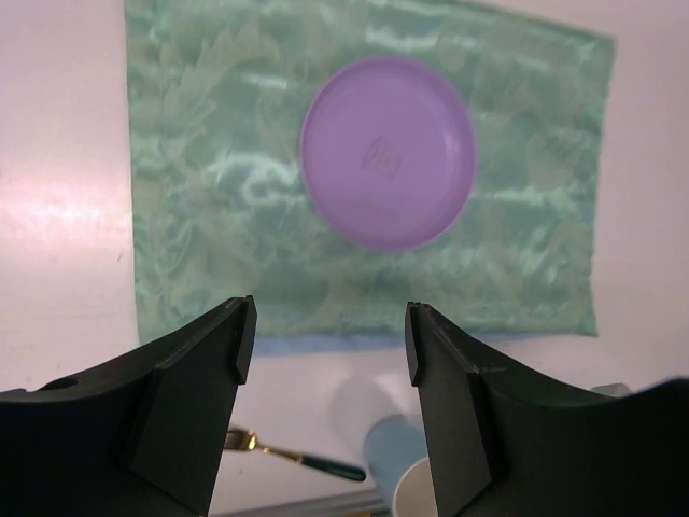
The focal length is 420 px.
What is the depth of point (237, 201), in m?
0.413
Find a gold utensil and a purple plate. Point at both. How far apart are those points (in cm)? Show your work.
Gold utensil: at (242, 441), depth ≈ 44.2 cm
Purple plate: at (389, 150), depth ≈ 45.5 cm
Gap across the image ≈ 34.5 cm
Depth gap = 45.5 - 44.2 = 1.3 cm
Total distance = √(gap across the image² + depth gap²) = √(34.5² + 1.3²) = 34.5 cm
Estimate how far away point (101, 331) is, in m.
0.389
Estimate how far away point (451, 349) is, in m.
0.097
